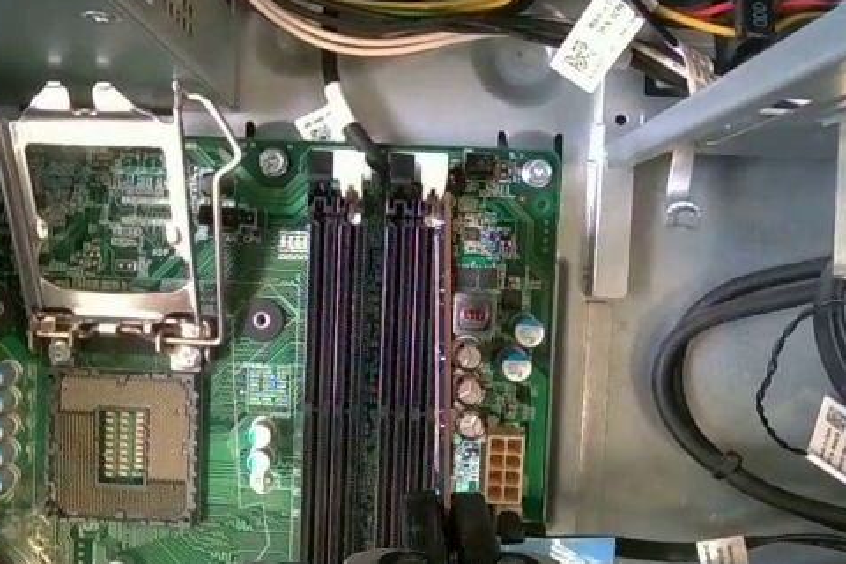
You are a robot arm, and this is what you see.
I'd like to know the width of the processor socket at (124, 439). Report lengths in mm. 41 mm wide.
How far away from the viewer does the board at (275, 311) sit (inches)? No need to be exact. Its depth is about 8 in.
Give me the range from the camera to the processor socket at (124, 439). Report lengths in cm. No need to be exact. About 19 cm.
